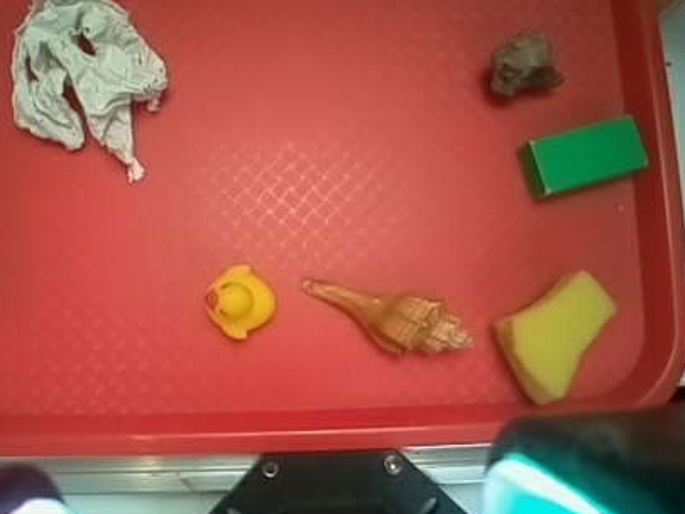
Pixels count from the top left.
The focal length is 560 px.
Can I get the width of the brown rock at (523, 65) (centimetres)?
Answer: The brown rock at (523, 65): about 3.2 cm.
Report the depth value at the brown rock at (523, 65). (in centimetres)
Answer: It's about 27.1 cm away.
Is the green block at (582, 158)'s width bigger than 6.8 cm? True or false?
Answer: false
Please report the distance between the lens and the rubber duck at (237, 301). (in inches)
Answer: 10.9 in.
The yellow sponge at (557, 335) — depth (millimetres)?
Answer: That's 274 mm.
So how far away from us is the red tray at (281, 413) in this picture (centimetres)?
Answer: I'd say 28.4 cm.
